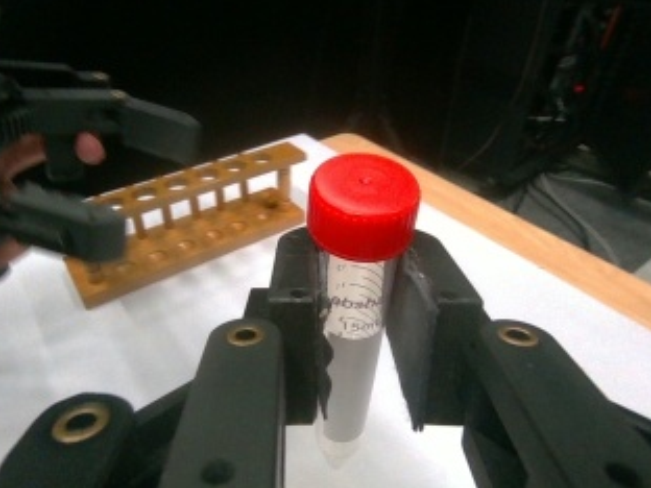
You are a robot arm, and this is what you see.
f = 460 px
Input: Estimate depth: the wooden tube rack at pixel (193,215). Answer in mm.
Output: About 481 millimeters
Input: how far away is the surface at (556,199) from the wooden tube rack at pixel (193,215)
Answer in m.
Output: About 1.677 meters
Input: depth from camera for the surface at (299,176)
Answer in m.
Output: About 0.595 meters
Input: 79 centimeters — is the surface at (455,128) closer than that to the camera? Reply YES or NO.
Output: NO
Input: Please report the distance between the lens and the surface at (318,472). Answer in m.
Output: About 0.292 meters
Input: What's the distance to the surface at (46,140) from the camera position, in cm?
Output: About 22.2 centimeters
